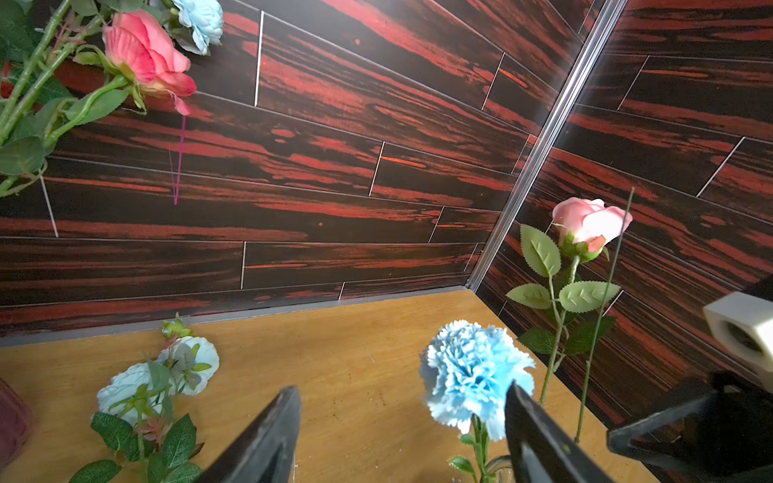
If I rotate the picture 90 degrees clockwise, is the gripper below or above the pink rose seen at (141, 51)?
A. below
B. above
A

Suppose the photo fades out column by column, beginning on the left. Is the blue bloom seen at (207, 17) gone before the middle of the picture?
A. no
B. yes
B

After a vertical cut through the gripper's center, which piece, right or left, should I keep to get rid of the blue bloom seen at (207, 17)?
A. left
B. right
B

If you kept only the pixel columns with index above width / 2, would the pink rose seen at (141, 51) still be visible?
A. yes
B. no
B

